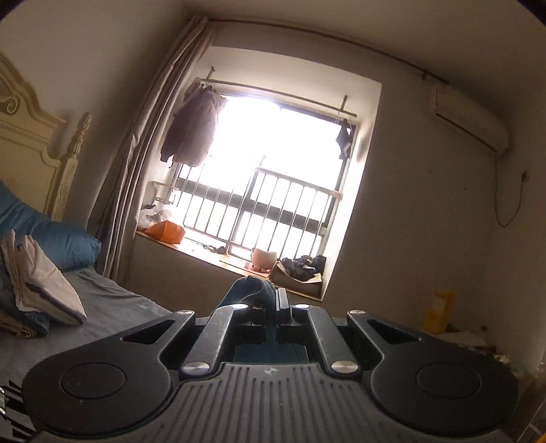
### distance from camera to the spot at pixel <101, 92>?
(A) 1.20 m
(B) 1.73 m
(A)

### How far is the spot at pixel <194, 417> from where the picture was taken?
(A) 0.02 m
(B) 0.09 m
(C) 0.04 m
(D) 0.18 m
(C)

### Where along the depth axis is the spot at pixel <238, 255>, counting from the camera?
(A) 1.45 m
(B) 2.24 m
(B)

